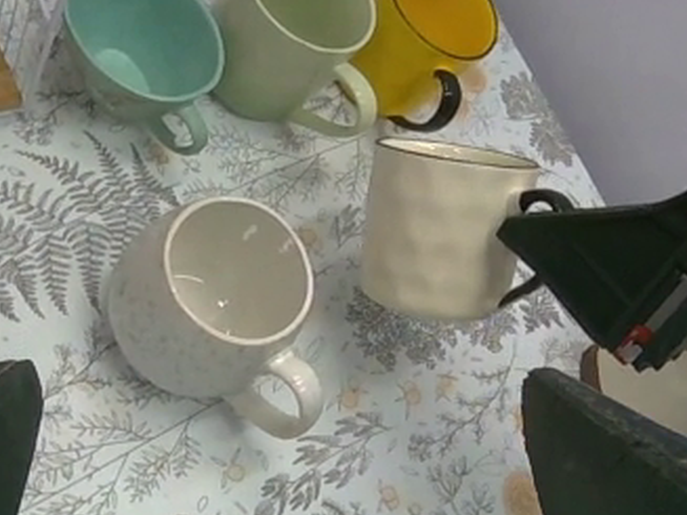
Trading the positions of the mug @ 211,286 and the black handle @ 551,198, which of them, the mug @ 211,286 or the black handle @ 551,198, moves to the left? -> The black handle.
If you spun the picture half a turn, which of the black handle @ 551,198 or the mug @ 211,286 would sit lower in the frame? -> The black handle.
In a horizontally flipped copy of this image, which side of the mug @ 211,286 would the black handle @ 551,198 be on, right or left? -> Left.
